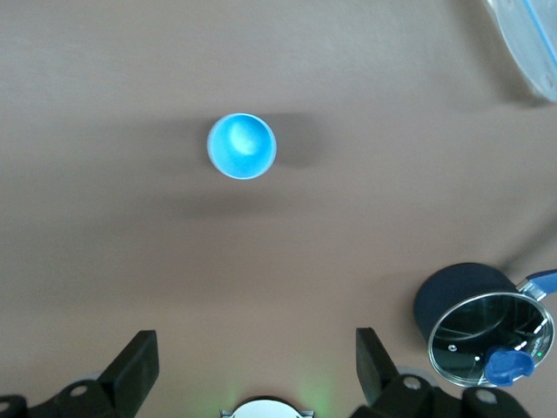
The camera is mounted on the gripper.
(1) Between the spot at pixel (14, 251) and the spot at pixel (141, 148), which is further from where the shot was taken?
[A] the spot at pixel (14, 251) [B] the spot at pixel (141, 148)
Solution: A
(2) Between the spot at pixel (43, 210) and the spot at pixel (312, 394), which is further from where the shot was taken?
[A] the spot at pixel (312, 394) [B] the spot at pixel (43, 210)
Solution: A
(3) dist the spot at pixel (141, 148) to the spot at pixel (43, 210)?
[A] 22.5 inches [B] 7.7 inches [C] 13.2 inches
Solution: B
(4) Depth reading at the spot at pixel (311, 56)?
[A] 24.5 inches [B] 16.5 inches [C] 11.1 inches
Solution: B
(5) What's the spatial distance between the spot at pixel (14, 251) and the spot at pixel (311, 56)?
[A] 5.8 inches [B] 11.3 inches [C] 21.8 inches
Solution: C
